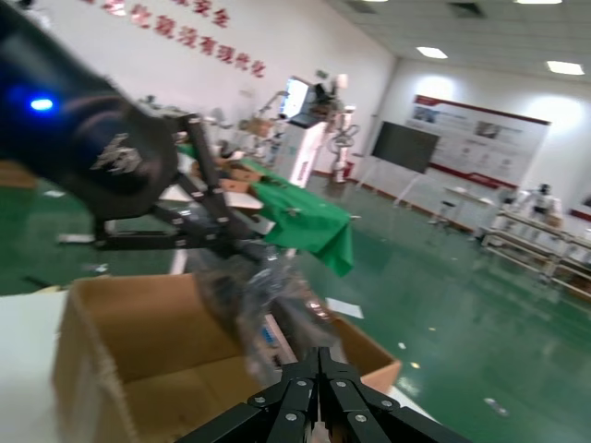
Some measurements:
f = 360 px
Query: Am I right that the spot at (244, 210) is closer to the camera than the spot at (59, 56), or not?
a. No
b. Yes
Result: a
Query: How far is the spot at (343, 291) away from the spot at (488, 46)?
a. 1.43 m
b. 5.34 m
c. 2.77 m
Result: b
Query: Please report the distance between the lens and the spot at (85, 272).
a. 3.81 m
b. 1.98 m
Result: b
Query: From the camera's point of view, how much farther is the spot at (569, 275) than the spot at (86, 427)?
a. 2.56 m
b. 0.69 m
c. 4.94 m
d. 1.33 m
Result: c
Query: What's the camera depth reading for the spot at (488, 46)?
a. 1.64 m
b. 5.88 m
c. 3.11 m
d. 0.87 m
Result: b
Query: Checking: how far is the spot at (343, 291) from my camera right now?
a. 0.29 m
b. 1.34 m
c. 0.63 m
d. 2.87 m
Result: d
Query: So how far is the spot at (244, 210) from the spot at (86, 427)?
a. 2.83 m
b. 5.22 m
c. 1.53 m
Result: c
